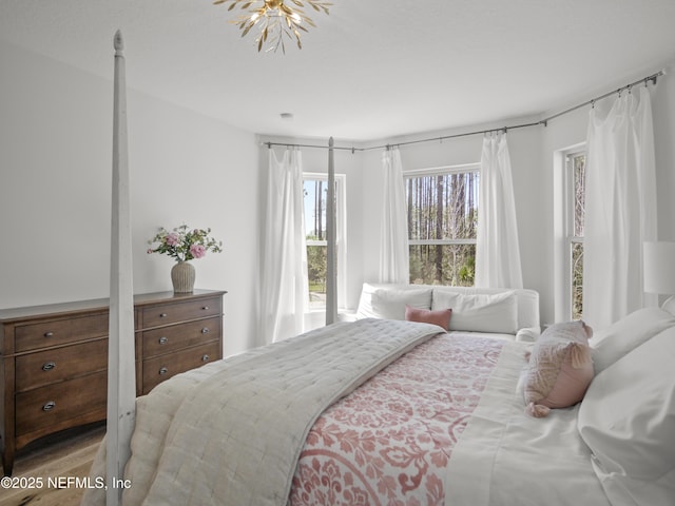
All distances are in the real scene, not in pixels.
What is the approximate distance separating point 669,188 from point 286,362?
286 centimetres

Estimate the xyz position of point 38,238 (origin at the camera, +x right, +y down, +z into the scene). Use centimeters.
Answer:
(-199, -9, 270)

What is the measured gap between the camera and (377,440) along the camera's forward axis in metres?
1.21

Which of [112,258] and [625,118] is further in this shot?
[625,118]

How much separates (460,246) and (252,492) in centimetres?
370

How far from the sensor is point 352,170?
4891mm

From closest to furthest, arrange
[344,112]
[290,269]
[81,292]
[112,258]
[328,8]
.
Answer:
[112,258] < [328,8] < [81,292] < [344,112] < [290,269]

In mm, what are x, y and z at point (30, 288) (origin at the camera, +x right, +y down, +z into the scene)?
(-2001, 230, 2645)

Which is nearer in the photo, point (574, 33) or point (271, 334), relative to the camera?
point (574, 33)

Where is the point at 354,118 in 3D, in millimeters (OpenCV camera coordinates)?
(172, -1329, 4016)

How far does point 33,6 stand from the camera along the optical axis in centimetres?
216

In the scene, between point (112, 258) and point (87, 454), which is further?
point (87, 454)

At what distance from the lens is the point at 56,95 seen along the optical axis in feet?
9.19

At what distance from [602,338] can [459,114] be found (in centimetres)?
275

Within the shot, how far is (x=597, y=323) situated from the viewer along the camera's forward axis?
3162mm

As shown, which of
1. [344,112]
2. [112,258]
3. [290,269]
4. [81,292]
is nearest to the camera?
[112,258]

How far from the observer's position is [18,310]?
8.01ft

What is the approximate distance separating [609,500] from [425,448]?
438mm

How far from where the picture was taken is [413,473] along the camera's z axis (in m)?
1.10

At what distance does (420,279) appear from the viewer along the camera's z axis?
4688 mm

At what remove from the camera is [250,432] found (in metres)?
1.34

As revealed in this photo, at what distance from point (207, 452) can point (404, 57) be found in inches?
101

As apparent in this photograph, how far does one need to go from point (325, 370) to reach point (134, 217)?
2416 mm
